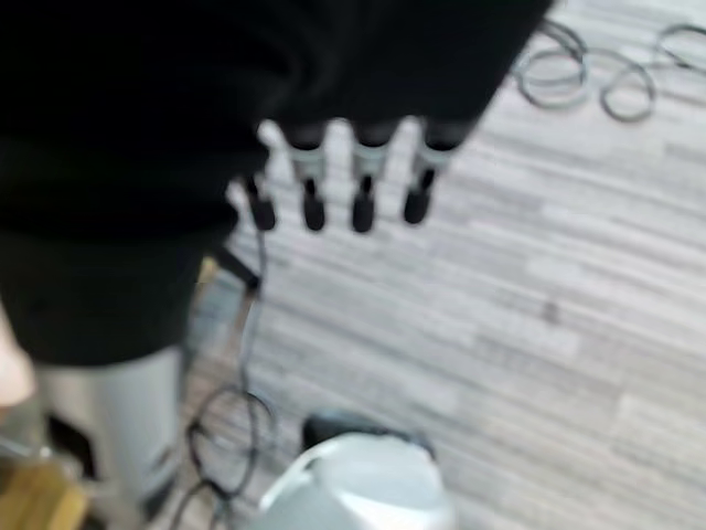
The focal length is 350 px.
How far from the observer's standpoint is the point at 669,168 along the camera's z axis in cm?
59.2

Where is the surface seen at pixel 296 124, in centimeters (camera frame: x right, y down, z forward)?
(-1.1, -4.3, 9.6)

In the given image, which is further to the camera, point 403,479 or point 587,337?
point 587,337

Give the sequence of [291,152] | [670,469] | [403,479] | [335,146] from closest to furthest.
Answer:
1. [291,152]
2. [403,479]
3. [670,469]
4. [335,146]

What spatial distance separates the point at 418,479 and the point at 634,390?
458 mm

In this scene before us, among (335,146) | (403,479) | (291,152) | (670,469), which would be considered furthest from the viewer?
(335,146)

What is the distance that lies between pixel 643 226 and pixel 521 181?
202 millimetres

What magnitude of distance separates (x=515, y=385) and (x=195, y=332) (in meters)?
0.508

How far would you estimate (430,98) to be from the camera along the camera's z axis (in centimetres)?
8.3

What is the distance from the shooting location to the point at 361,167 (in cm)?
13.9

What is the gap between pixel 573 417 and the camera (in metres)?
0.496

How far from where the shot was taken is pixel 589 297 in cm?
54.3

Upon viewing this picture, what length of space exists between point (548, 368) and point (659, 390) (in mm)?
151

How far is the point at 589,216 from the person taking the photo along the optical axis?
1.905 ft

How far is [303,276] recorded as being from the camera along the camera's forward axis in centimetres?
59.4

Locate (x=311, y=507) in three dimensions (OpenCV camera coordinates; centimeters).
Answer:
(-1.3, 11.4, 17.6)

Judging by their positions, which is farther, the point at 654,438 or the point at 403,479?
the point at 654,438

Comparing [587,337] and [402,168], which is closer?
[587,337]

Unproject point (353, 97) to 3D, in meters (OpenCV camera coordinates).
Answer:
(0.004, -0.042, 0.080)

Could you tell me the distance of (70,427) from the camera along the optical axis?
0.275 ft

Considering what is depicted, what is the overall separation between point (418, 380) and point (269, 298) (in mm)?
273

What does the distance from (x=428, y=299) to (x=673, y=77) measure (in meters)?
0.642

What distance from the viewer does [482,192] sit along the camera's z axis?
0.612 m
